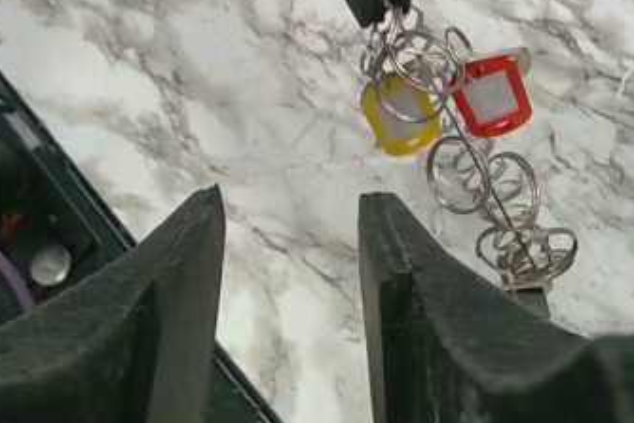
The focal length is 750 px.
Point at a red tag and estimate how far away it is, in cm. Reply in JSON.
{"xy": [492, 99], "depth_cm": 22.6}
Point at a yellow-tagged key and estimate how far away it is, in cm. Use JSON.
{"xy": [399, 135], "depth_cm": 23.1}
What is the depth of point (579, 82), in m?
0.49
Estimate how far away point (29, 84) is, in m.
0.62
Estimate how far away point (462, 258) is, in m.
0.46
